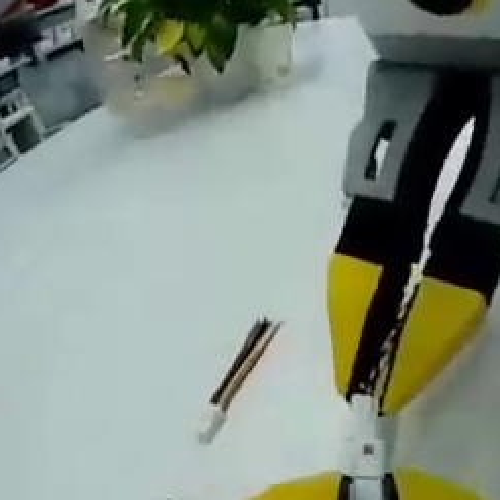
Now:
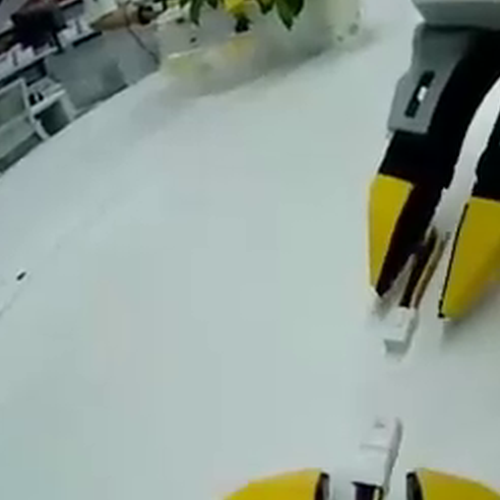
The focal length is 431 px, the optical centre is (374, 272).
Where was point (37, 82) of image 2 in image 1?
[11, 93]
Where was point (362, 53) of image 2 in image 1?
[291, 95]
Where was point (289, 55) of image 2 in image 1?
[222, 97]
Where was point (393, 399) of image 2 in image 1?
[195, 473]
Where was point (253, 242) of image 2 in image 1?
[131, 315]
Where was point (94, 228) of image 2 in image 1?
[24, 282]
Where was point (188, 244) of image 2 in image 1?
[86, 310]
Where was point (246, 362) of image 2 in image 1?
[106, 427]
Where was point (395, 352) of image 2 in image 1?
[206, 433]
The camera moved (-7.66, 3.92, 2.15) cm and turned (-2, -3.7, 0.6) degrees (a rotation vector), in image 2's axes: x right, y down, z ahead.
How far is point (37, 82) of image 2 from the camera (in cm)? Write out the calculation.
Match in image 1: (11, 93)
Lens distortion: too large to triangulate
Depth ~ 294.5 cm
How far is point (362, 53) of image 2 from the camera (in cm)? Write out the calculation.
Match in image 1: (291, 95)
Lens distortion: too large to triangulate
Depth ~ 61.3 cm
